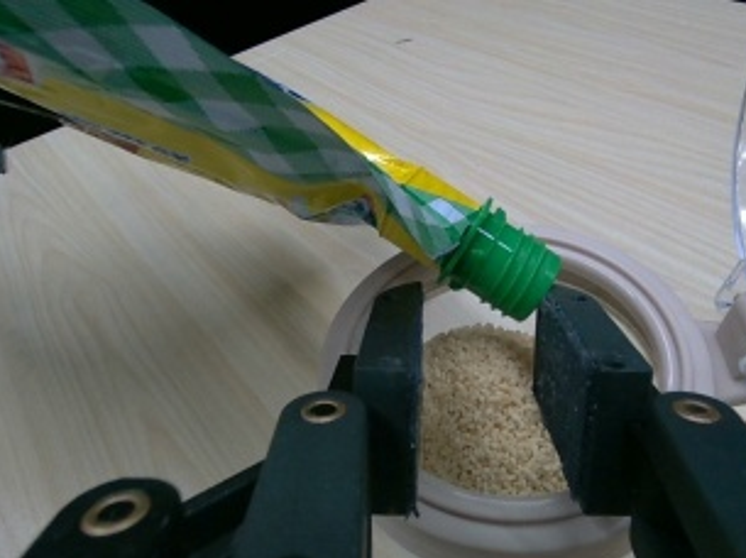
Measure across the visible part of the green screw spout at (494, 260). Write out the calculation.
Physical span ≈ 1.9 cm
Opposite edges: (460, 237), (547, 296)
Span in pixels = √((547 − 460)² + (296 − 237)²) = 105 px
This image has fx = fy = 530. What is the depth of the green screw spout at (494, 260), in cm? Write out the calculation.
Depth = focal length × physical span / span in pixels = 530 × 1.9 / 105 = 9.6 cm
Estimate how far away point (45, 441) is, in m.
0.213
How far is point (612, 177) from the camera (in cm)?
29.6
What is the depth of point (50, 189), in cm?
34.4
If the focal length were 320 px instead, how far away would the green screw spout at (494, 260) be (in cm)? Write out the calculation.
Depth = focal length × physical span / span in pixels = 320 × 1.9 / 105 = 5.8 cm
